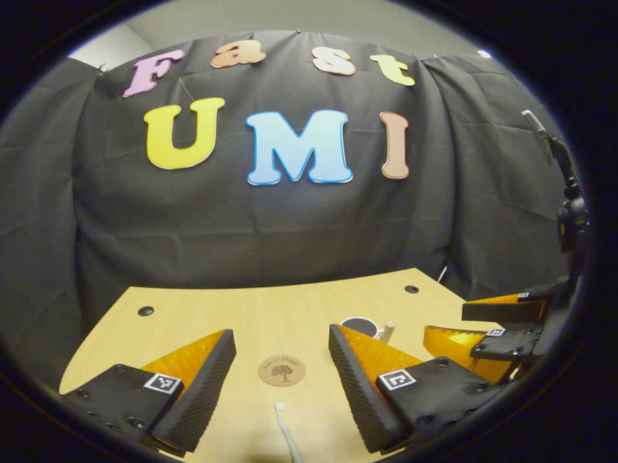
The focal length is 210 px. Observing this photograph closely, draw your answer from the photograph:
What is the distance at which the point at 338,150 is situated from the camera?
76.2 cm

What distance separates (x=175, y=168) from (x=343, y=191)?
707 millimetres

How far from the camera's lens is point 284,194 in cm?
78.7

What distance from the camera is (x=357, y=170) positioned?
0.799 meters

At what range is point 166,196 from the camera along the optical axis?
68.8 cm

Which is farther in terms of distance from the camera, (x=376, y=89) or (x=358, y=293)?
(x=376, y=89)

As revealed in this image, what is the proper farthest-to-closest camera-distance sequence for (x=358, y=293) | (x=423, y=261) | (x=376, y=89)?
(x=423, y=261) > (x=376, y=89) > (x=358, y=293)

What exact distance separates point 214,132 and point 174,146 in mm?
187

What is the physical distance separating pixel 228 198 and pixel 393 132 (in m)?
0.787

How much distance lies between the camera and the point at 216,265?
780 millimetres

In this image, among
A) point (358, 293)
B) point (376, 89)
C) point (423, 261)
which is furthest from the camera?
point (423, 261)

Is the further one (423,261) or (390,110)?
(423,261)

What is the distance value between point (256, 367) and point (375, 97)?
3.842ft

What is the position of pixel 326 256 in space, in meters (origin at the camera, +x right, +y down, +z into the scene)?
(0.076, 0.121, 0.864)

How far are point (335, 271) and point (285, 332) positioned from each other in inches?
18.67

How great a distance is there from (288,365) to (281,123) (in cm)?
89.1

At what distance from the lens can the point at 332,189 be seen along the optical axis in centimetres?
81.0

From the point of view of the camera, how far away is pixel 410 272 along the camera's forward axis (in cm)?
78.2

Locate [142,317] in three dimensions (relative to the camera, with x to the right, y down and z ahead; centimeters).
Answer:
(-46.3, 28.6, 39.3)

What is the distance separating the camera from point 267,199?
30.69 inches

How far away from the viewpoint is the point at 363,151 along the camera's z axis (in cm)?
77.8

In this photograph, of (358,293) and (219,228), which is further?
(219,228)

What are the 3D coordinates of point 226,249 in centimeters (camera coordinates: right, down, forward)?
(-33.2, 8.1, 78.0)
